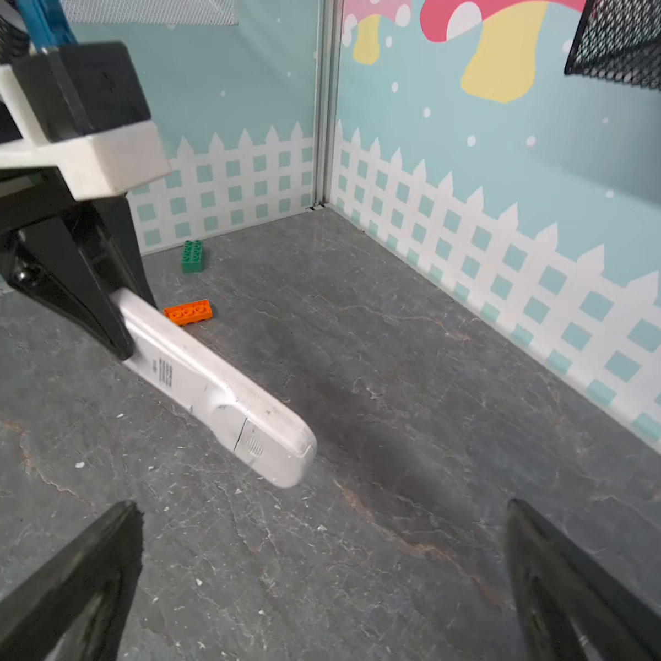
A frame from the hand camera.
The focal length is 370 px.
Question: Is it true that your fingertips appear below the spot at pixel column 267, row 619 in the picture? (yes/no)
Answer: No.

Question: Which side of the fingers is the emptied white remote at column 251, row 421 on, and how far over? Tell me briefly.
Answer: From here, 3.6 cm to the left.

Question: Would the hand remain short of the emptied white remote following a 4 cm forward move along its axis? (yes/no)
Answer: yes

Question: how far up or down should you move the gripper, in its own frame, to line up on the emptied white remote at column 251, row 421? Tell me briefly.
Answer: It's 5.0 cm down.

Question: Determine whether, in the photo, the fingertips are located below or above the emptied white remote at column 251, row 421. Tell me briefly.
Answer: In the photo, the fingertips are below the emptied white remote at column 251, row 421.

